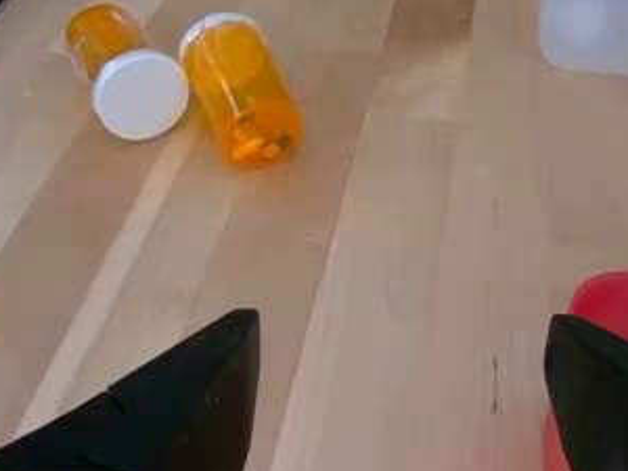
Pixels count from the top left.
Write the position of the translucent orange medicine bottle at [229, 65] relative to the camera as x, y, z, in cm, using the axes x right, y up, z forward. -5.4, 7.6, 31.7
